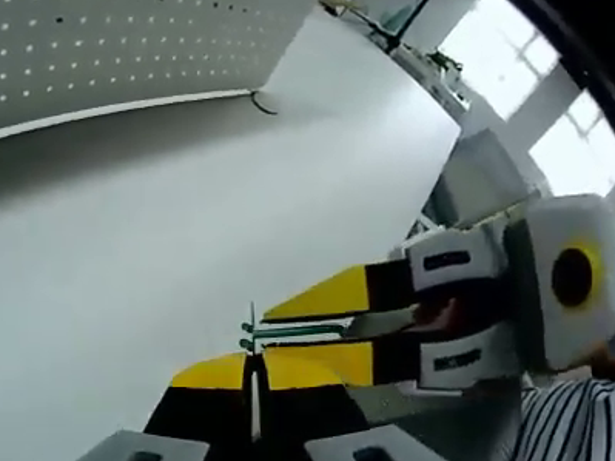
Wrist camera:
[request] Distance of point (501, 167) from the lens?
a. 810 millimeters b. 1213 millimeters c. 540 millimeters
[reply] b
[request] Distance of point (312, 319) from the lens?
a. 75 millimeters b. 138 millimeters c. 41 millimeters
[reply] b
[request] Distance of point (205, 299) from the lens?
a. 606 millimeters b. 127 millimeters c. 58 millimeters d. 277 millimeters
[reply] d
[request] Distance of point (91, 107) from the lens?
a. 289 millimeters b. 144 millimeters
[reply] a
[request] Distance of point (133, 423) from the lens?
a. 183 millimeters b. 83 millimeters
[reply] a
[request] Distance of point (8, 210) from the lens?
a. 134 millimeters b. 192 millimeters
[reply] b
